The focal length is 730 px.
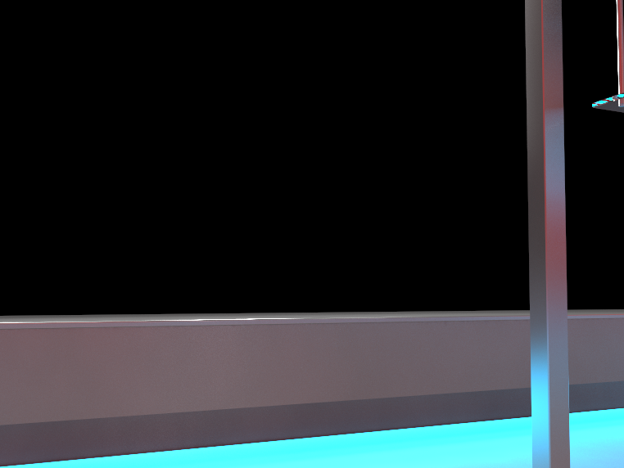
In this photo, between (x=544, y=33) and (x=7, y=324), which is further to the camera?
(x=7, y=324)

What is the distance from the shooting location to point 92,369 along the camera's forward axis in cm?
116

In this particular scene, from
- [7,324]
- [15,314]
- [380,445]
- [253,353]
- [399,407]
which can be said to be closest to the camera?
[7,324]

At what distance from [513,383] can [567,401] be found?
864 millimetres

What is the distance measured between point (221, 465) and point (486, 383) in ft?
1.84

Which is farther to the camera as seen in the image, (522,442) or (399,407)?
(399,407)

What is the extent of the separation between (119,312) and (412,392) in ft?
3.01

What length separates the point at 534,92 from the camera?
0.68 m

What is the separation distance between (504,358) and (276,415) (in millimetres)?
487

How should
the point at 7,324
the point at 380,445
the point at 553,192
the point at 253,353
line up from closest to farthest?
the point at 553,192
the point at 7,324
the point at 253,353
the point at 380,445

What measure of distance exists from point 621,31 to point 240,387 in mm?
835

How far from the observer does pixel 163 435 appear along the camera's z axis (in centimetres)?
139

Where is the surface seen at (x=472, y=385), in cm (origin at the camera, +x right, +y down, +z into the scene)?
(33, 31, 144)

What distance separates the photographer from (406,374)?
1384mm

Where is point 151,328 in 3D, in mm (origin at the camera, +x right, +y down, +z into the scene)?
(-262, 156, 1203)

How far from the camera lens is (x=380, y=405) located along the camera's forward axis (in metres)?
1.58

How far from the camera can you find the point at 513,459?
49.8 inches

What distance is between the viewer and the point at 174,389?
3.97 feet

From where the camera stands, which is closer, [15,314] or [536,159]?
[536,159]

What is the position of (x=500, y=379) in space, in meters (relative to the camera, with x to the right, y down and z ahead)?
(0.39, 0.30, 1.47)

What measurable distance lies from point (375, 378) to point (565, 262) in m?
0.74

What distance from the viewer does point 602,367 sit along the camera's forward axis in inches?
62.3

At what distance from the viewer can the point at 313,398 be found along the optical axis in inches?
51.4
